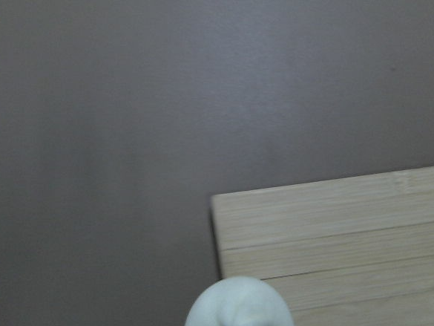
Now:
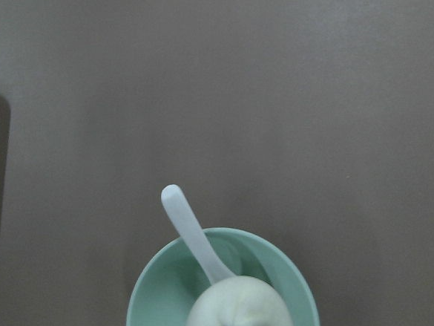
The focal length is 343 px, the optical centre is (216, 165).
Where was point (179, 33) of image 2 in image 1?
out of view
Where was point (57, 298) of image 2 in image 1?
out of view
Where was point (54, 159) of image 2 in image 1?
out of view
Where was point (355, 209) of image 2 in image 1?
out of view
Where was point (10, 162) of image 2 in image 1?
out of view
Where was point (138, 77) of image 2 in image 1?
out of view
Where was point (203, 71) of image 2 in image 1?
out of view
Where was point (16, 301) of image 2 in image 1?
out of view
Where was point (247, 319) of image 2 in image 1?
moved
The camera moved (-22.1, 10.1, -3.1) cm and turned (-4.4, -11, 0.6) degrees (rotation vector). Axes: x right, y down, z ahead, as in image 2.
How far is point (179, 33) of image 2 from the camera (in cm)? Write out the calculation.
Same point in image 1: out of view, so can't triangulate
Depth ≈ 36.8 cm
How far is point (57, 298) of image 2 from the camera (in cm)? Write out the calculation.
Same point in image 1: out of view, so can't triangulate
Depth ≈ 31.6 cm
